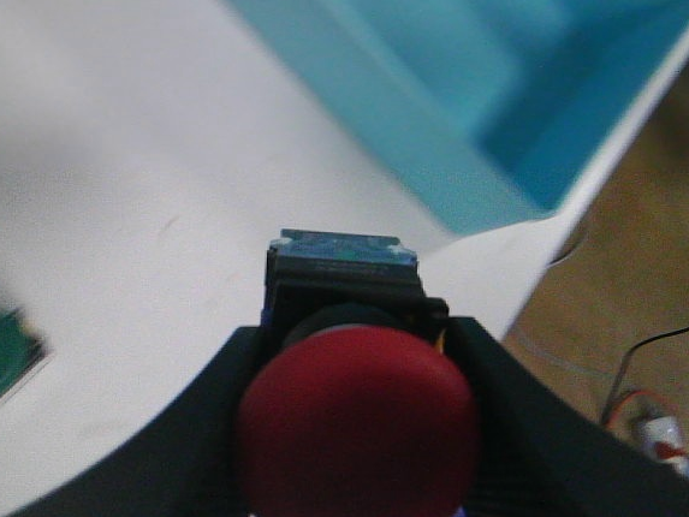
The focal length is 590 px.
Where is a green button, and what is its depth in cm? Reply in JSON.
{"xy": [6, 342], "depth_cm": 26.9}
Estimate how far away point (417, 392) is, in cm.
8.9
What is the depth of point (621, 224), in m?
1.402
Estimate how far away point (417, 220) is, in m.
0.437
